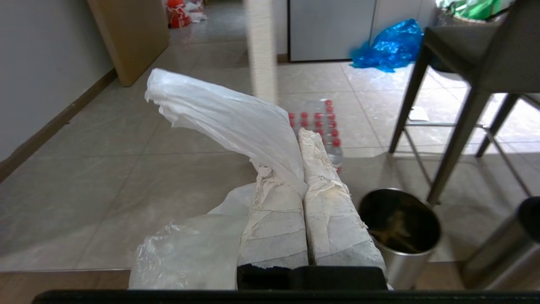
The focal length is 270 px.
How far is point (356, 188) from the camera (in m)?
1.15
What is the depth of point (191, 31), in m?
3.21
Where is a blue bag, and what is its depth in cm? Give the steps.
Pixel: (388, 47)
Opposite edges: (380, 32), (395, 68)
Size in the image = sqrt((395 - 380)^2 + (68 - 32)^2) = 39 px
Actual size: about 31.1 cm
Distance = focal length * actual size / size in the image = 270 * 31.1 / 39 = 215.3 cm
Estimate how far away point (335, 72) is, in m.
2.10
